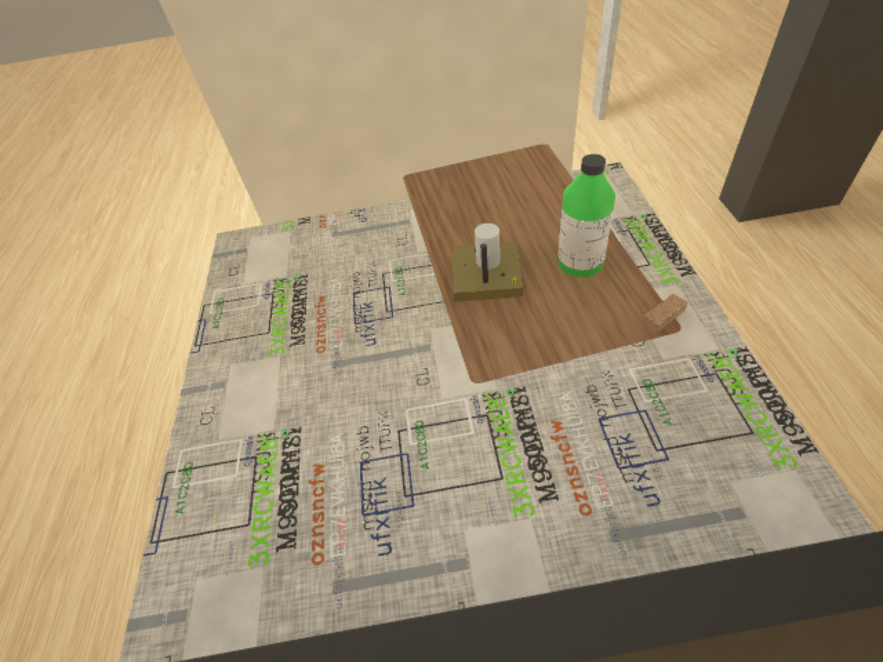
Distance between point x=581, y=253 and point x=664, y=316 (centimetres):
14.3
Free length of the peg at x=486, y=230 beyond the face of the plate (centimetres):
5.9
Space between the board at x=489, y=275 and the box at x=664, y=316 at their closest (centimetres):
16.8
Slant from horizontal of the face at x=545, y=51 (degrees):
90
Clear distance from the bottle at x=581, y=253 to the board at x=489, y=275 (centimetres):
6.0
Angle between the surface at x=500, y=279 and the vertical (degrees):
89
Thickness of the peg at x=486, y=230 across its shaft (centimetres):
3.6
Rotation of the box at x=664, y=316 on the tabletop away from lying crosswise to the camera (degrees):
37
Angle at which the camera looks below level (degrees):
49
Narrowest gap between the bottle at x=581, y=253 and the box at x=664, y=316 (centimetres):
10.7
